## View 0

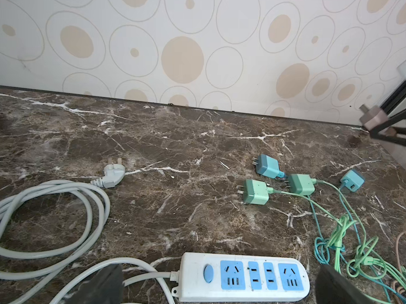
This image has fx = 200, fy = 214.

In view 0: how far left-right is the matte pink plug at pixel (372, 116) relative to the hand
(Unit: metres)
0.302 m right
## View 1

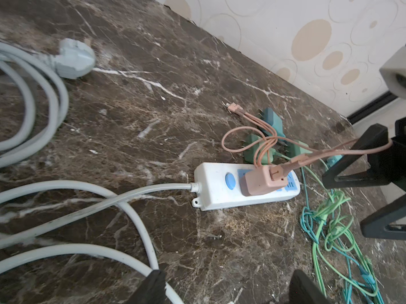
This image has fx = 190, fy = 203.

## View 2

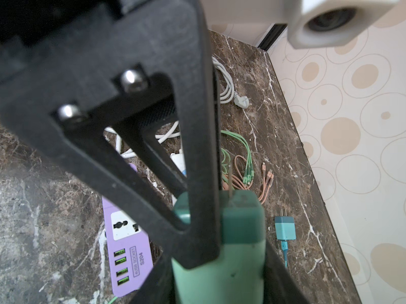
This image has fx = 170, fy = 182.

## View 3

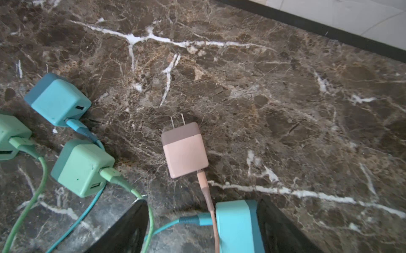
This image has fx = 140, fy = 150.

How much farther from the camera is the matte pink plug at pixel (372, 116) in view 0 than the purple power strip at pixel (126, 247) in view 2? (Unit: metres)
0.148 m
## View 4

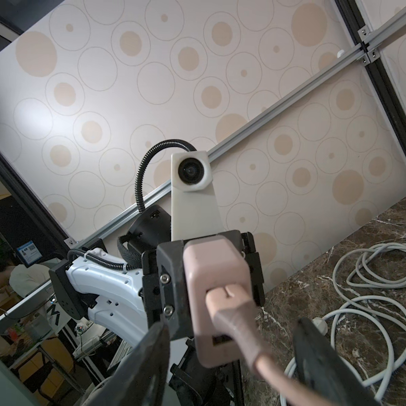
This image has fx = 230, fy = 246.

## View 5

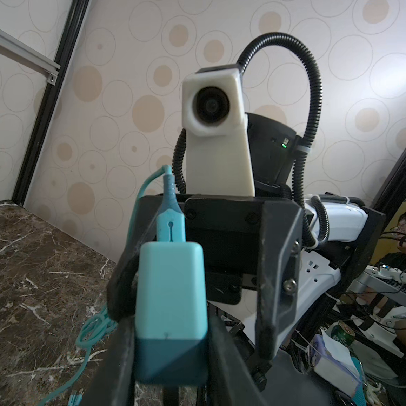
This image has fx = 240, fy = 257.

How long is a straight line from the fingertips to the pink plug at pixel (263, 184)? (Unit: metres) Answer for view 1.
0.142 m
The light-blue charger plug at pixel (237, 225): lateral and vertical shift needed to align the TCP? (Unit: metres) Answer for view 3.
0.033 m right, 0.051 m down
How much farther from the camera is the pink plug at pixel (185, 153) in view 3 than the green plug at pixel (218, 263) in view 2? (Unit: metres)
0.077 m
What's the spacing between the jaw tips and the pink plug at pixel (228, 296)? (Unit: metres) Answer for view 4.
0.020 m
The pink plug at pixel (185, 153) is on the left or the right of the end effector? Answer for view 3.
left
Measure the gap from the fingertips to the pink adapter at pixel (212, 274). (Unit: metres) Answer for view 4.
0.024 m
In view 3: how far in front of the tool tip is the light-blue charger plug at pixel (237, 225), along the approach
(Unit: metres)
0.017 m
